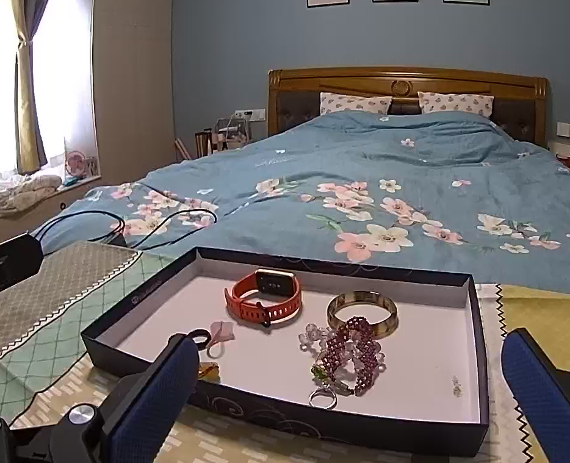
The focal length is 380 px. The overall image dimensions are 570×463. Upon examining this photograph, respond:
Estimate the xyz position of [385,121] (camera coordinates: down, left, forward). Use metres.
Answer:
(-0.596, -0.529, 1.910)

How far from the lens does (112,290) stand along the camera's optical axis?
15.62 inches

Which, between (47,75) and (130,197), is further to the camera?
(47,75)

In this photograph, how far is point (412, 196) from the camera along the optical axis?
3.015ft

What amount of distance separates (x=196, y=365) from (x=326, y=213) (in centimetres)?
61.5

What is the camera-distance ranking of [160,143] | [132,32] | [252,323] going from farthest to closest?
1. [160,143]
2. [132,32]
3. [252,323]

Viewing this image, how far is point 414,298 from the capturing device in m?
0.335

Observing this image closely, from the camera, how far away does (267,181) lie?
1.043 metres

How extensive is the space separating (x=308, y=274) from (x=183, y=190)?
0.914 m

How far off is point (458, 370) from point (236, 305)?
19.3 centimetres

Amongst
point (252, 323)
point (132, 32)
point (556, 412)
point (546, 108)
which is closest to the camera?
point (556, 412)

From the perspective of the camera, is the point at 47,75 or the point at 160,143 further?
the point at 160,143

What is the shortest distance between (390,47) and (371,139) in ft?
2.958

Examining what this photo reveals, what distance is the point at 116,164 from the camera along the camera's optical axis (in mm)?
2482

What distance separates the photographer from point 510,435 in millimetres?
176

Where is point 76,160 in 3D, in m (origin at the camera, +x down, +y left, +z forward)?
(-0.488, 1.499, 2.336)

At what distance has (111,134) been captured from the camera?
2.400m

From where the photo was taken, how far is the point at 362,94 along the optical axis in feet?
7.144

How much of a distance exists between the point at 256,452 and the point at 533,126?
7.506ft

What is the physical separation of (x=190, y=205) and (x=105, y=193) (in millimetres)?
343

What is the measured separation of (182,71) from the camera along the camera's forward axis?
9.125 ft

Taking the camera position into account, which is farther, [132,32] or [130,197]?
[132,32]

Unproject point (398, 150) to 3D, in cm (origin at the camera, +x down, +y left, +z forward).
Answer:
(-33.5, -46.1, 147.4)
